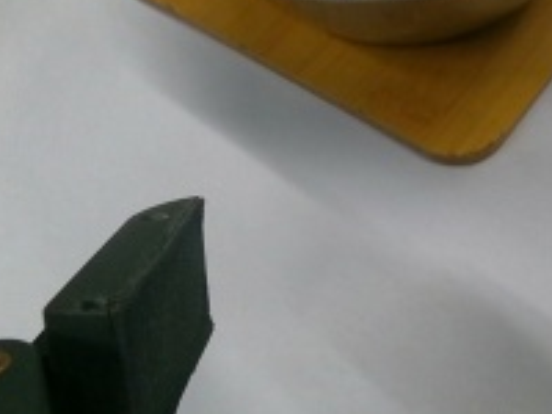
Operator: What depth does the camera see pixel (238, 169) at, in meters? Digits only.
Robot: 0.158
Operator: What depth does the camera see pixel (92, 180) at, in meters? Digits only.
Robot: 0.169
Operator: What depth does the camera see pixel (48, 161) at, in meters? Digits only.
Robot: 0.177
